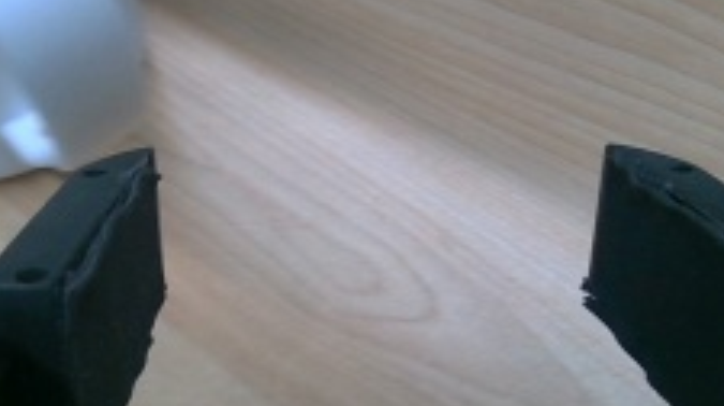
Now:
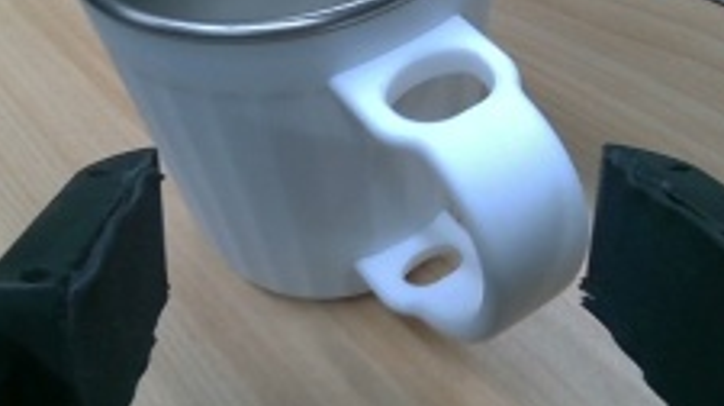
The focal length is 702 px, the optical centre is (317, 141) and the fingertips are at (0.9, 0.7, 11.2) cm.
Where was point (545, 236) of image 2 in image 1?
[77, 47]
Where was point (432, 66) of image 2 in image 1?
out of view
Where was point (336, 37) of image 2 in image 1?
out of view
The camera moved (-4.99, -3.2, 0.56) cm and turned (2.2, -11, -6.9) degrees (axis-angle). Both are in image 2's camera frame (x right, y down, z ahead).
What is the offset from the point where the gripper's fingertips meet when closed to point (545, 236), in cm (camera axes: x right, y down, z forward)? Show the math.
Same point in image 1: (77, 47)
Lens distortion: small
Corrected for the turn = (77, 47) rotated by (-2.2, 11, 6.9) degrees = (231, 59)
Disparity in x = 231 - 545 = -314 px
Pixels from centre = 231 - 317 = -86 px
Depth = (focal length · move right - pixels from centre · move ahead) / disparity = (702 · (-4.99) - (-86) · 0.56) / (-314) = (-3502.98 - (-48.16)) / (-314) = -3454.82 / (-314) = 11.0 cm
Right of the camera = (x - centre x) · depth / focal length = (545 - 317) · 11.0 / 702 = 3.6 cm
Down from the camera = (y - centre y) · depth / focal length = (236 - 141) · 11.0 / 702 = 1.5 cm
Offset = (right, down, depth) - fingertips = (3.6, 1.5, 11.0) - (0.9, 0.7, 11.2) = (2.7, 0.8, -0.2) cm
If I closed now, would that point be between the fingertips? maybe
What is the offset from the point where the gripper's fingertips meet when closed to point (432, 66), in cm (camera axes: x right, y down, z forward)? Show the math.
Same point in image 1: out of view, so can't triangulate
Estimated depth ≈ 12.0 cm
Right of the camera = (x - centre x) · depth / focal length = (432 - 317) · 12.0 / 702 = 2.0 cm
Down from the camera = (y - centre y) · depth / focal length = (66 - 141) · 12.0 / 702 = -1.3 cm
Offset = (right, down, depth) - fingertips = (2.0, -1.3, 12.0) - (0.9, 0.7, 11.2) = (1.1, -2.0, 0.8) cm
If I closed now, would that point be between the fingertips? maybe
